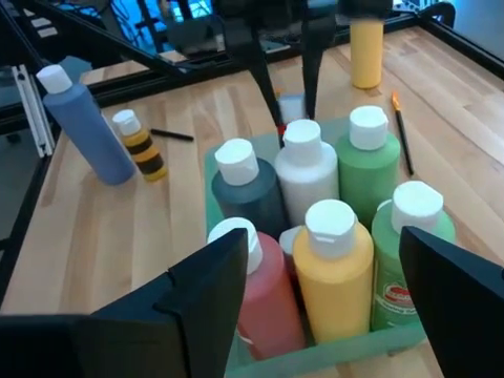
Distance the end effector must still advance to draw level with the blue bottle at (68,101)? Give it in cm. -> 29.9 centimetres from the fingertips.
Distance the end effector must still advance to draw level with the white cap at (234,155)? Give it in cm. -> 13.2 centimetres from the fingertips.
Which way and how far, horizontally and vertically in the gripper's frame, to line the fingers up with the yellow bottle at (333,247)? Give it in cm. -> It's 0.7 centimetres to the right and 4.0 centimetres down.
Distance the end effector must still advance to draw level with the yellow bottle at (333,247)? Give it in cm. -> 6.7 centimetres from the fingertips.
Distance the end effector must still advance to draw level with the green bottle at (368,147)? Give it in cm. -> 15.1 centimetres from the fingertips.
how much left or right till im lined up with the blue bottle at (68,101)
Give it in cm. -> Best guess: 27.4 centimetres to the left.
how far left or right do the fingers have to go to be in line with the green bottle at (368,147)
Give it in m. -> Probably 0.039 metres to the right.
